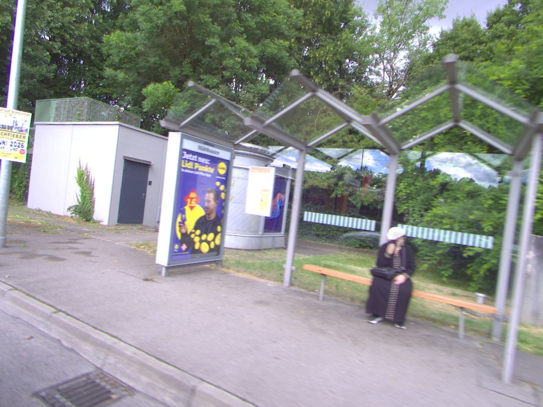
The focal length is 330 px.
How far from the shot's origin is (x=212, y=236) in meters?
5.99

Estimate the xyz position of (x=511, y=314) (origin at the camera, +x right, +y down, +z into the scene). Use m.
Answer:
(4.14, 1.85, 5.61)

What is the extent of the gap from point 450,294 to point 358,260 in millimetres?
3899

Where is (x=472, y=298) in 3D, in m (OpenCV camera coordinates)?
(4.13, 1.87, 6.73)

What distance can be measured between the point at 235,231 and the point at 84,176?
6.63m

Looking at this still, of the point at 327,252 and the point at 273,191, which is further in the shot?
the point at 327,252

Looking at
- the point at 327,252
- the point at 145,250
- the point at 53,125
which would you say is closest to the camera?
the point at 145,250

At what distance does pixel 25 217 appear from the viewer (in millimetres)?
10441

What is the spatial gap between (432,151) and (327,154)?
15.4 feet

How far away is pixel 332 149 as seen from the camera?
13.7 meters

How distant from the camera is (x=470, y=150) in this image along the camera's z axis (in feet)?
26.9

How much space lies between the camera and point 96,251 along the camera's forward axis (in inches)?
266

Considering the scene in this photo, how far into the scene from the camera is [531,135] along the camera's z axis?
122 inches

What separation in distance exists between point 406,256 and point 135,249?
226 inches

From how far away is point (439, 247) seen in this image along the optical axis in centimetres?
783

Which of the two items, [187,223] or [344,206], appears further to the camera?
[344,206]

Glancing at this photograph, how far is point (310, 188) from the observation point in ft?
48.2

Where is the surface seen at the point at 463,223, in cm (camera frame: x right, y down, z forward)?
(410, 41, 706)

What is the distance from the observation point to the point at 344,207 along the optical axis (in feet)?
50.8

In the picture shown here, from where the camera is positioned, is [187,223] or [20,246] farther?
[20,246]

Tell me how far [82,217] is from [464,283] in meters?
12.0

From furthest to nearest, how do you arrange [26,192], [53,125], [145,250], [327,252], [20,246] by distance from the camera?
[26,192] > [53,125] > [327,252] > [145,250] > [20,246]

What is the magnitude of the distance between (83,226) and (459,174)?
10917 millimetres
